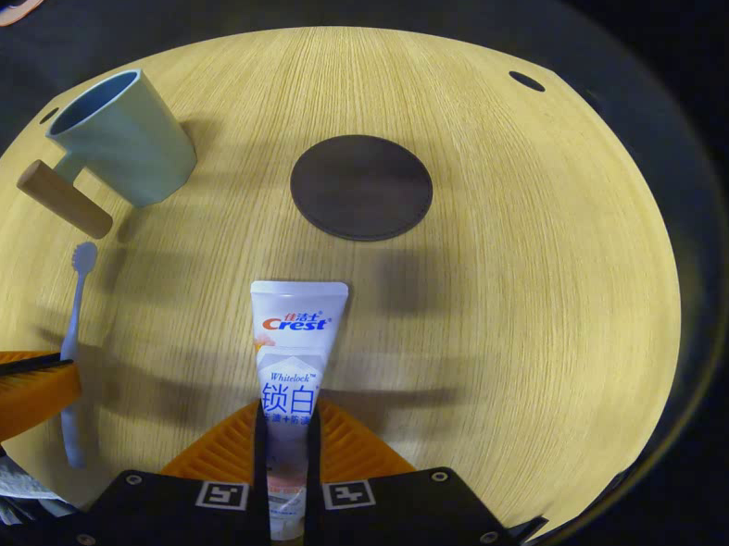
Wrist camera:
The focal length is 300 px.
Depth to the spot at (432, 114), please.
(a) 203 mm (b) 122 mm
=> a
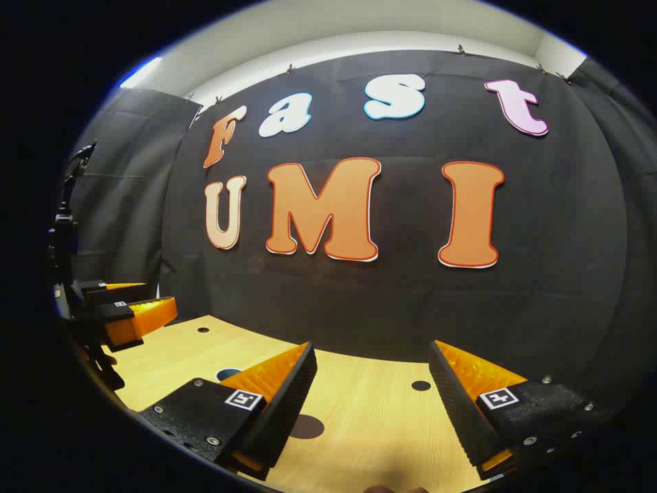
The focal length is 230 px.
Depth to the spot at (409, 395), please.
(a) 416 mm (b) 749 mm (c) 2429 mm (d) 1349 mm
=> a
